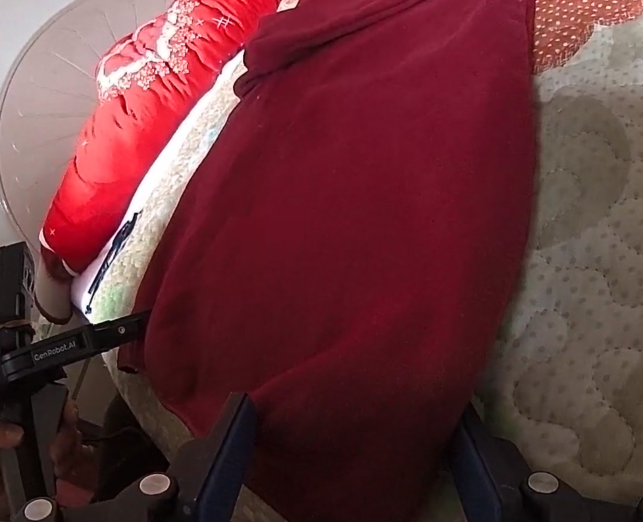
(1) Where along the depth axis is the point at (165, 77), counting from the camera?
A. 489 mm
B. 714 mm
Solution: B
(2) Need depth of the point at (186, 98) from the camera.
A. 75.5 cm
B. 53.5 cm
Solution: A
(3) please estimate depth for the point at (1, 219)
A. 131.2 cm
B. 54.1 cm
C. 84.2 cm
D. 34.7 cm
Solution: A
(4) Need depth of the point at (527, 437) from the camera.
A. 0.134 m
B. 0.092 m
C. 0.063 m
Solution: B
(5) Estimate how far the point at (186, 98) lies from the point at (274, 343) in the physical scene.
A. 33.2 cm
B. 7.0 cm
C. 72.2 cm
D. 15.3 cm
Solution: C
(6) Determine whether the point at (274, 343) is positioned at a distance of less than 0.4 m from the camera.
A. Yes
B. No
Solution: A
